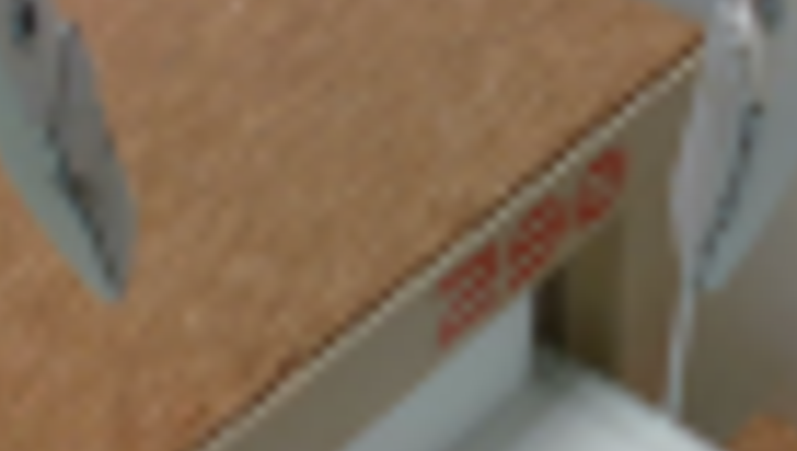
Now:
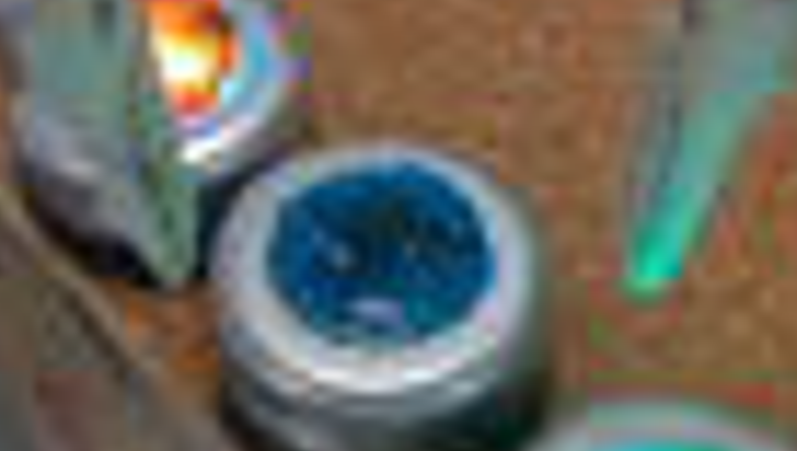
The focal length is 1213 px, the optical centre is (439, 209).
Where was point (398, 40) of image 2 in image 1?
out of view
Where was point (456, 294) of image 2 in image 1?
out of view
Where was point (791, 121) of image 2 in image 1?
out of view
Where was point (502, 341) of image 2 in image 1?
out of view
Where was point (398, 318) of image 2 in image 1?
out of view
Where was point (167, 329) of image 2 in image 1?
out of view
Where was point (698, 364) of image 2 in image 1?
out of view
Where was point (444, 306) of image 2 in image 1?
out of view
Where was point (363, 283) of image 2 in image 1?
out of view
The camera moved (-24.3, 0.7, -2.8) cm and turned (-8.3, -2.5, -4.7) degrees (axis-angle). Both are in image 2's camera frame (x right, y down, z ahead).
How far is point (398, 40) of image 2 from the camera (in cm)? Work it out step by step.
Match in image 1: out of view, so can't triangulate
Estimated depth: about 32.9 cm
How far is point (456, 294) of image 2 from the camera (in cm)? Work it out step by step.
Match in image 1: out of view, so can't triangulate
Estimated depth: about 22.9 cm
